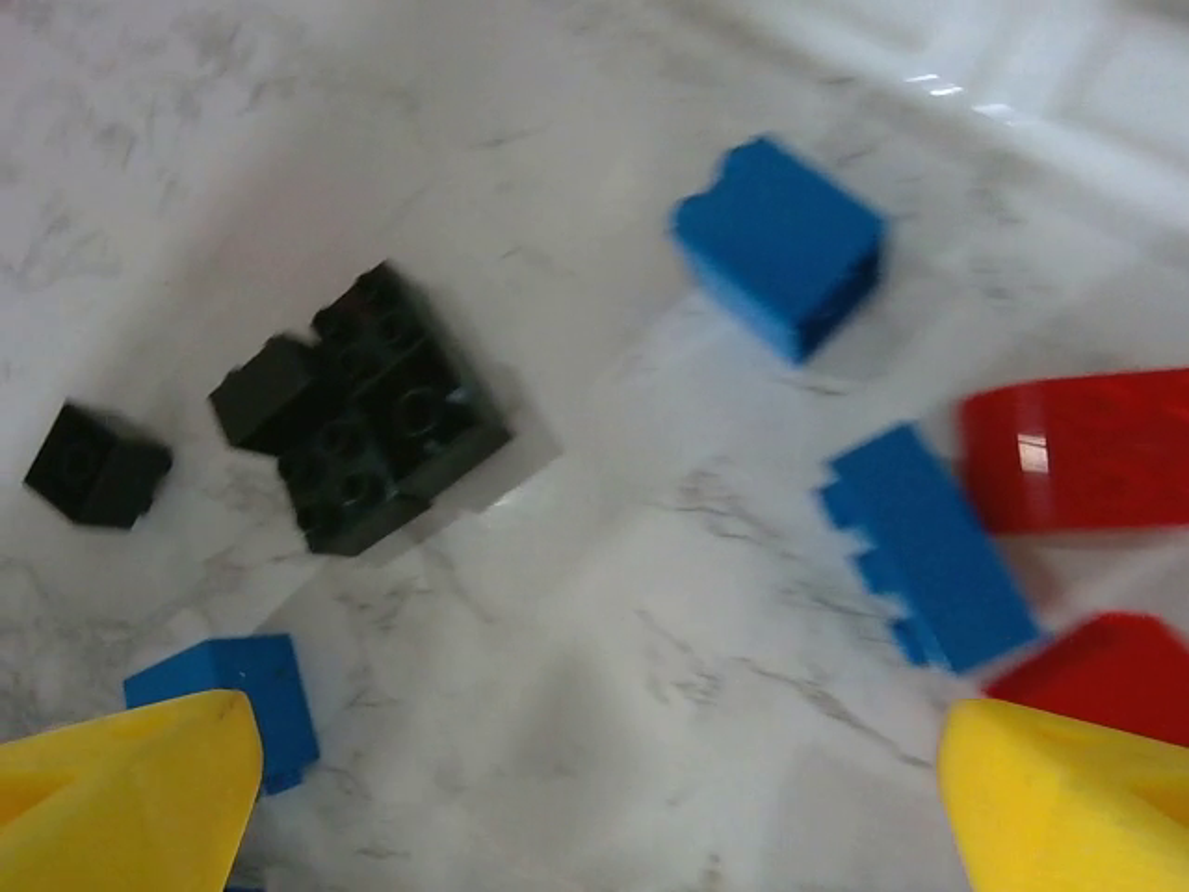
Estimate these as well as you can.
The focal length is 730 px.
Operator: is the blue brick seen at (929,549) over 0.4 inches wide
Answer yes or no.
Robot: yes
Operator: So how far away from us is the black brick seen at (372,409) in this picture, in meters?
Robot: 0.203 meters or so.
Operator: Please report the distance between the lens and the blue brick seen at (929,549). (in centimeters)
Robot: Roughly 14.1 centimeters from the viewpoint.
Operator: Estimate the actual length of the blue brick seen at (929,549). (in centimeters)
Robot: Looks like 4.6 centimeters.
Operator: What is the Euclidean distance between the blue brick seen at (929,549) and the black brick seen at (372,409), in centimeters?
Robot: 14.4 centimeters
